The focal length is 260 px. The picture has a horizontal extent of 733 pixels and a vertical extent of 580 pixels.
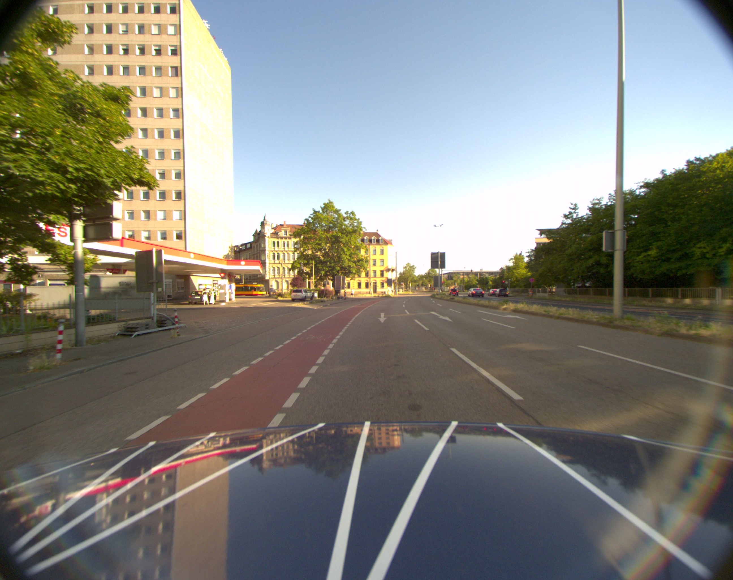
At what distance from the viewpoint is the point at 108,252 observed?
13906 millimetres

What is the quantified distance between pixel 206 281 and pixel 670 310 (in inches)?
1984

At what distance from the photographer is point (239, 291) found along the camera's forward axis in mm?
68720

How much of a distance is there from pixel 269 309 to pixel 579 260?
3089 centimetres

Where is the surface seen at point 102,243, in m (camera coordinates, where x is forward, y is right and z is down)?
(6.98, -7.21, -1.34)

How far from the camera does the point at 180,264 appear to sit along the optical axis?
21.0 metres

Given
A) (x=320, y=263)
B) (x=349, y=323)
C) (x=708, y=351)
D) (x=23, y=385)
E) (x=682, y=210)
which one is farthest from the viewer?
(x=320, y=263)

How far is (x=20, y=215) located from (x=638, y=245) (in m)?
35.1

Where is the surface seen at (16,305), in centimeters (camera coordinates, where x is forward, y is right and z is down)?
(939, -1281, 46)

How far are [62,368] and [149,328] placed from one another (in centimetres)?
368

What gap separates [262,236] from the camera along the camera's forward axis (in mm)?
75016

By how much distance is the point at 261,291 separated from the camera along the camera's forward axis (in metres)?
68.2

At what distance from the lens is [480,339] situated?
8174mm

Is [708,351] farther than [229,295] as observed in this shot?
No

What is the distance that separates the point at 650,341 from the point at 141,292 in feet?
54.9

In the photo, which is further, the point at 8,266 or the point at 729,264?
the point at 729,264

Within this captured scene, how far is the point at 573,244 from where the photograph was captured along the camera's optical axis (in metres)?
28.6

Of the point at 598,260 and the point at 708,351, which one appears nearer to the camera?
the point at 708,351

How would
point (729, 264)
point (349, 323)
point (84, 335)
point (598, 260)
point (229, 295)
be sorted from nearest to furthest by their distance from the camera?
point (84, 335), point (349, 323), point (729, 264), point (598, 260), point (229, 295)

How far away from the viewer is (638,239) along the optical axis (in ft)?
72.9

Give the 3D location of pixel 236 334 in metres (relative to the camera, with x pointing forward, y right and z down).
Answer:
(10.32, -5.26, 1.65)

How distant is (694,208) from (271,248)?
77.4 meters

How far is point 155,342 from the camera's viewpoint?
849cm
